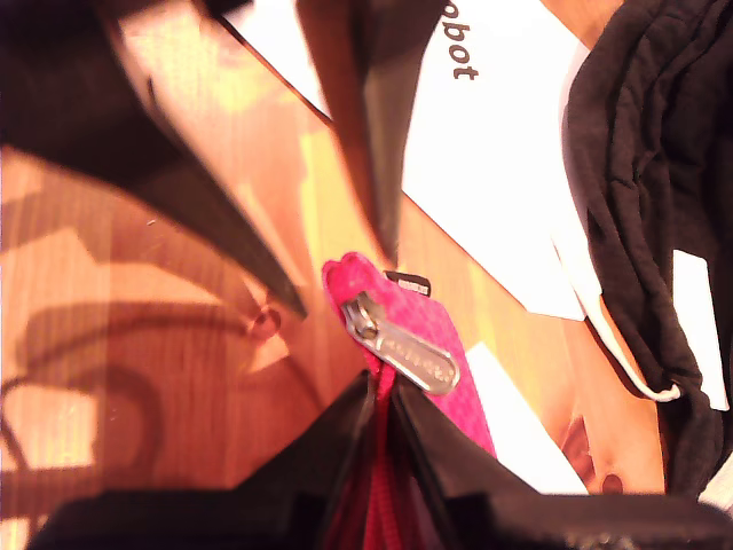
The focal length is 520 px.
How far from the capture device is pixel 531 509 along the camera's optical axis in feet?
0.181

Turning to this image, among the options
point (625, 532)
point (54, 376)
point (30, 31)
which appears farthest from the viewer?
point (54, 376)

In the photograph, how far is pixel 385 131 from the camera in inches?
4.87

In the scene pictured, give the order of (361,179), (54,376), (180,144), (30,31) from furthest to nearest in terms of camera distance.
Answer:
(54,376), (361,179), (180,144), (30,31)

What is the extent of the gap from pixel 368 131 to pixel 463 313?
0.170m

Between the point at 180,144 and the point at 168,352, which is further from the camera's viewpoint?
the point at 168,352

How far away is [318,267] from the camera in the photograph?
10.12 inches

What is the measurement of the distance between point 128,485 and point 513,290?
20.9 cm

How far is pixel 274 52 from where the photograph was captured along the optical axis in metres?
0.287

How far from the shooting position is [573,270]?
0.310 m

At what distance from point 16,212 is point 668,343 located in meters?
0.330

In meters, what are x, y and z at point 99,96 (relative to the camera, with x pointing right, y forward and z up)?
(-0.046, 0.087, 0.030)

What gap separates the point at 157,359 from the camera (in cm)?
21.9

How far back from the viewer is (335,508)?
78 mm

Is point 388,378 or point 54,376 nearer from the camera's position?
point 388,378

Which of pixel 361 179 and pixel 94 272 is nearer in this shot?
pixel 361 179

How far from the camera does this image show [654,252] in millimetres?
320

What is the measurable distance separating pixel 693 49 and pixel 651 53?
0.078ft

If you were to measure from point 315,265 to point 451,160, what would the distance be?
0.110m

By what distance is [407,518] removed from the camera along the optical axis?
10.3cm

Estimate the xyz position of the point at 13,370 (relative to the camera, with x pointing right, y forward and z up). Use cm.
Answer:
(-13.9, 20.0, -3.6)

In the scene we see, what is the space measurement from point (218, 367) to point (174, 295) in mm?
38

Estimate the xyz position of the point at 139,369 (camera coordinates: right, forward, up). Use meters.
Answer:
(-0.097, 0.216, -0.038)
